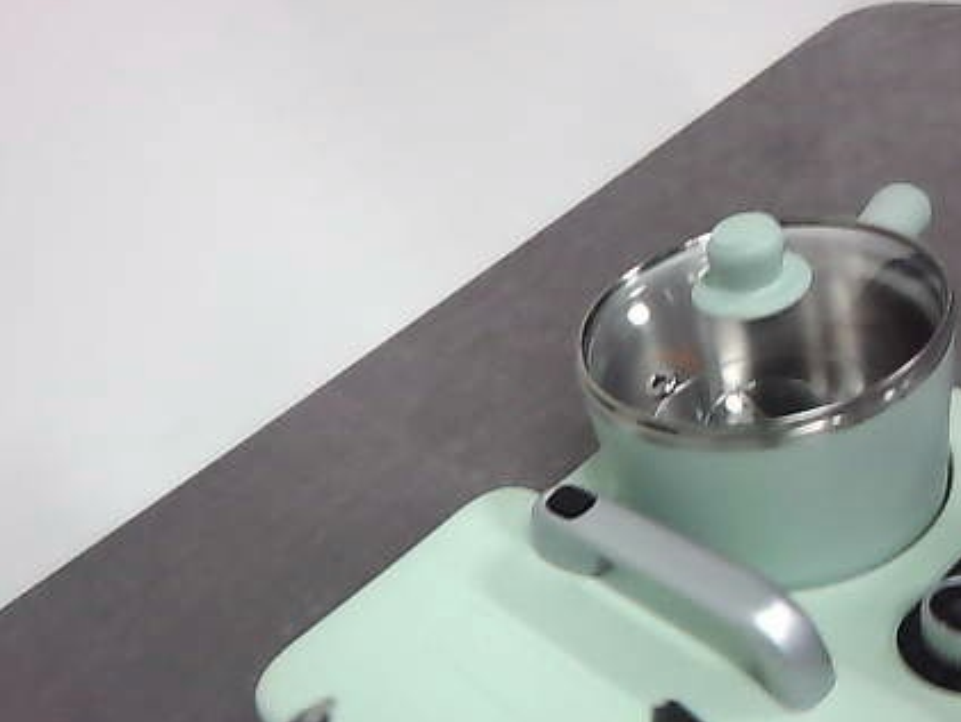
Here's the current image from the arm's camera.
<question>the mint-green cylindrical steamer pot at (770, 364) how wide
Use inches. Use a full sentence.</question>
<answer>Width-wise, the mint-green cylindrical steamer pot at (770, 364) comes in at 5.6 inches.</answer>
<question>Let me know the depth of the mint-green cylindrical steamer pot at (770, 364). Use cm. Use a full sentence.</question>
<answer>The mint-green cylindrical steamer pot at (770, 364) lies at roughly 43.6 centimeters from the camera.</answer>
